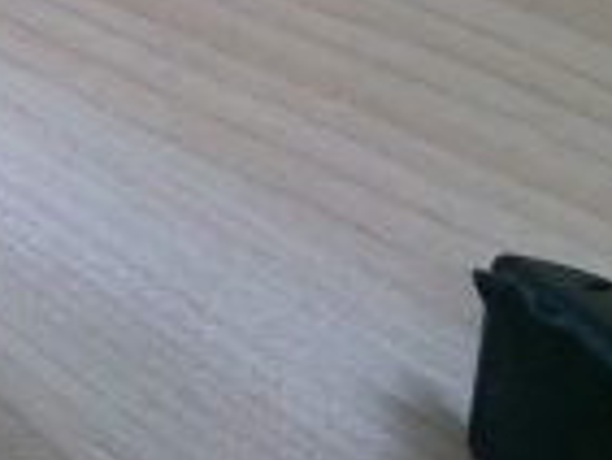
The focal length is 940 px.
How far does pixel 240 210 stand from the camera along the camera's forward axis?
0.132 meters

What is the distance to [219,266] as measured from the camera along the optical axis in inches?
4.98

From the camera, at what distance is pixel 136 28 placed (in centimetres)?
14.4

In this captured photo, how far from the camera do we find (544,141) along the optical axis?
144mm

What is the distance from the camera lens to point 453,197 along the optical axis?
13.8cm

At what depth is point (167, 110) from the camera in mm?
138

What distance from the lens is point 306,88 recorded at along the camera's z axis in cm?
14.4

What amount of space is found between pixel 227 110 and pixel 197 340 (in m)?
0.037

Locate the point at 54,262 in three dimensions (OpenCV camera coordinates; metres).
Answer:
(-0.033, 0.004, 0.121)

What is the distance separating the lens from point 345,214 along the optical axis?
0.134 m

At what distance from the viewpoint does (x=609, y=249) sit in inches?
5.35

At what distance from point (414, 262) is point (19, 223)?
0.053m

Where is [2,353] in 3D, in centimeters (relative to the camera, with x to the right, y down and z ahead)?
(-3.8, 1.6, 11.3)

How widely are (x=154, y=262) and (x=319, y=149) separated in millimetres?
30

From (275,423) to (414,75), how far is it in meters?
0.059

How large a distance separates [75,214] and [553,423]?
66mm

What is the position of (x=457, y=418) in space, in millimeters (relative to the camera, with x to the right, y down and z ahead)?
(18, 24, 124)
